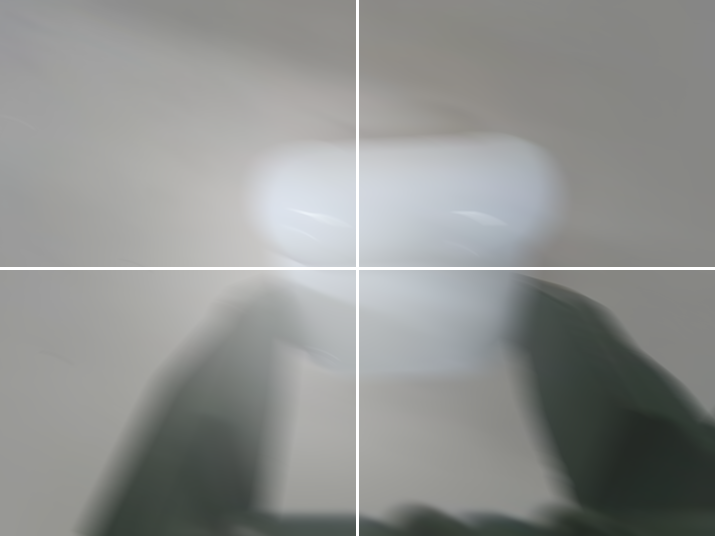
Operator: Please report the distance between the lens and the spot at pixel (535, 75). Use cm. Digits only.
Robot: 8.7
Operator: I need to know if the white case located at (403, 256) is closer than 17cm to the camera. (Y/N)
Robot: Y
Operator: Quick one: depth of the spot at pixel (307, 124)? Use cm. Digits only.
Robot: 9.4
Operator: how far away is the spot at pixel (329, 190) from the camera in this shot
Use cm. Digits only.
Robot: 7.4
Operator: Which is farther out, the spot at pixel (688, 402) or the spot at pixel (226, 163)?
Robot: spot at pixel (226, 163)
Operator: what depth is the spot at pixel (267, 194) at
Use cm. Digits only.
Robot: 7.8
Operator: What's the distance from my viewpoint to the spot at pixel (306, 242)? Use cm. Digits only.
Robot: 7.6
